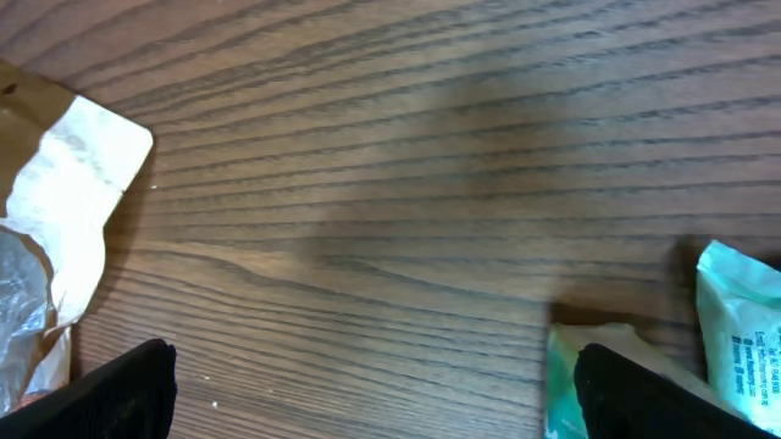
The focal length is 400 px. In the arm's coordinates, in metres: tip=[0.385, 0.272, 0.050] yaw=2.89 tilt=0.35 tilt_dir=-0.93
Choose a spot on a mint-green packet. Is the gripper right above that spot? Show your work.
Mint-green packet: at (738, 284)
Going straight down, the gripper lands at: (428, 282)
Error right in the picture ≈ 0.082 m
Error up in the picture ≈ 0.017 m
Picture right, in the arm's axes = (cos(yaw), sin(yaw)) = (cos(2.89), sin(2.89)) = (-0.969, 0.249)
Picture up, in the arm's axes = (-sin(yaw), cos(yaw)) = (-0.249, -0.969)
Move = error right × picture right + error up × picture up = 0.082 × (-0.969, 0.249) + 0.017 × (-0.249, -0.969) = (-0.084, 0.004) m
Goal = tip + move = (0.385, 0.272) + (-0.084, 0.004) = (0.301, 0.276) m
Length of the move = √((-0.084)² + 0.004²) = 0.084 m
Lined up (within 0.02 m)? 0.084 ≥ 0.02, so no
